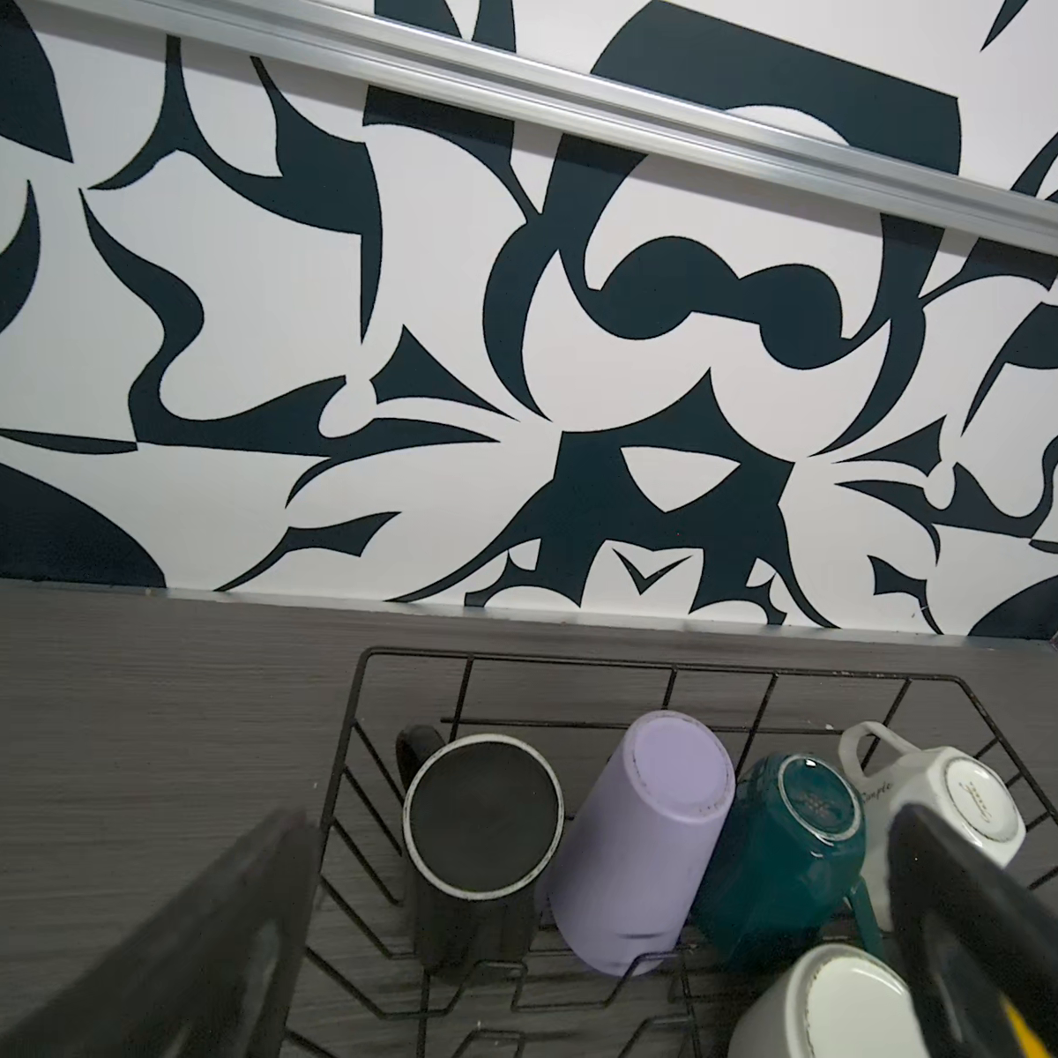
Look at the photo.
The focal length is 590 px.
**Question:** If the arm picks up objects in order from the left of the image to the right, which does it grab first, the lilac tumbler or the black mug at (x=481, y=802)?
**Answer:** The black mug

**Question:** If a push sent the black mug at (x=481, y=802) sliding toward the white mug at (x=940, y=780), which direction would it head from the camera's viewpoint, left or right?
**Answer:** Right

**Question:** Moving from the white mug at (x=940, y=780) to the lilac tumbler, does the horizontal pixel coordinate increase?
**Answer:** No

